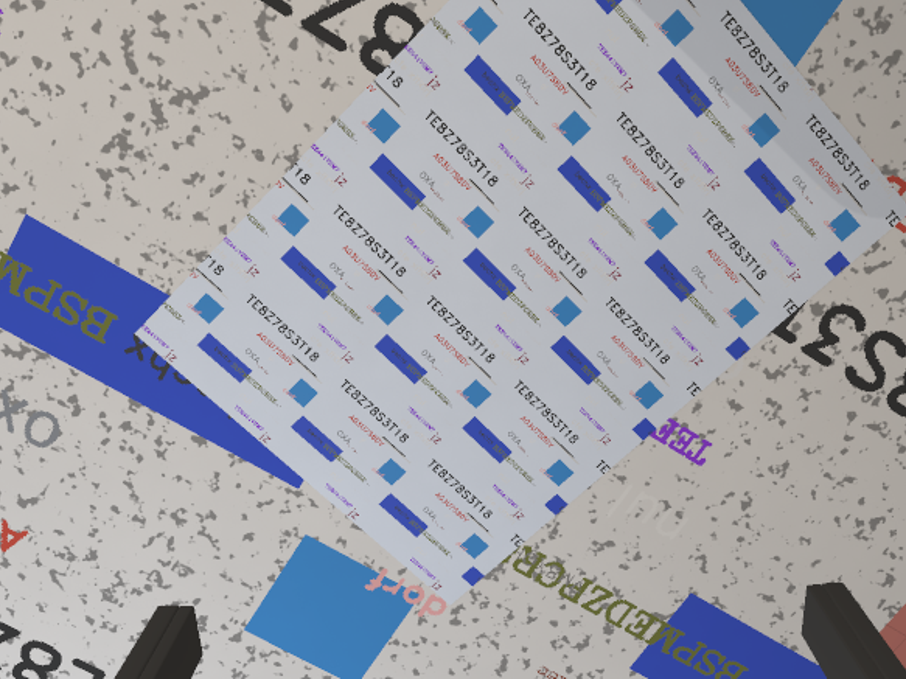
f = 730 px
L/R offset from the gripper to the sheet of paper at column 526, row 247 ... 1.8 cm to the right.
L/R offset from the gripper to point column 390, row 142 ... 4.2 cm to the left.
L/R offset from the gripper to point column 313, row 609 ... 9.1 cm to the left.
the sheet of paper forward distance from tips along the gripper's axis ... 23.5 cm.
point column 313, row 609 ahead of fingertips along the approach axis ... 22.7 cm.
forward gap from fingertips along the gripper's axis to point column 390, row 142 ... 23.6 cm.
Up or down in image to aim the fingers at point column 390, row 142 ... Up.
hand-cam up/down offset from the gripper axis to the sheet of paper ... 0.5 cm up.
